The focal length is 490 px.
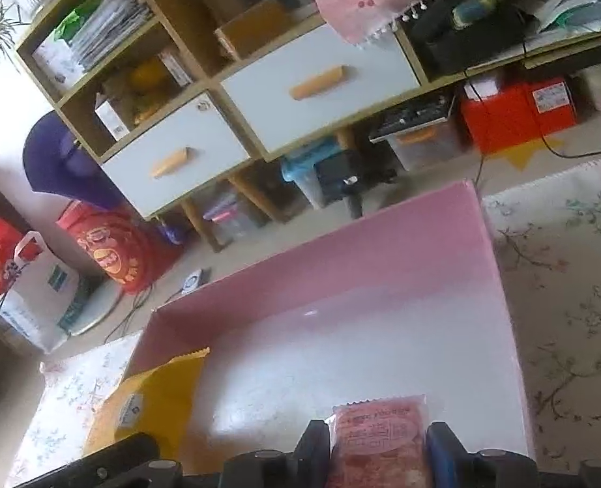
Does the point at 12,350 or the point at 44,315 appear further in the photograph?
the point at 12,350

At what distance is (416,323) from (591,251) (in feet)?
0.35

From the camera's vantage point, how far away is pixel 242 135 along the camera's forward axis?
3.471ft

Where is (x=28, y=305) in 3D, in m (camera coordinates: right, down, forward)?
(-0.977, 0.178, 1.522)

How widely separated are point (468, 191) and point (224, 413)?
20.3 cm

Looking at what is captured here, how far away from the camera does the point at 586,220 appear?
0.25 metres

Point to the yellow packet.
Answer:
(152,404)

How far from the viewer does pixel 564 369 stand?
7.45 inches

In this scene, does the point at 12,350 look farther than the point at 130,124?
Yes

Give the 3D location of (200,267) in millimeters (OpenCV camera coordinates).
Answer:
(-276, 59, 1318)

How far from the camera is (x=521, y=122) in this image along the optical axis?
0.90 m

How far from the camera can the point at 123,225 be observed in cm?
137.5

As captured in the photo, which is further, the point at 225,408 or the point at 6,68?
the point at 6,68

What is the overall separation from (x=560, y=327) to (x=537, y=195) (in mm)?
115

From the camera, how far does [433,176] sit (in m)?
1.02

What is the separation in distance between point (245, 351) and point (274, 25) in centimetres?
79.8

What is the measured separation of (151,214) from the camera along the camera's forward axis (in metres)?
1.23

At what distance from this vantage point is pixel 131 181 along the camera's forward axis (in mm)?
1173
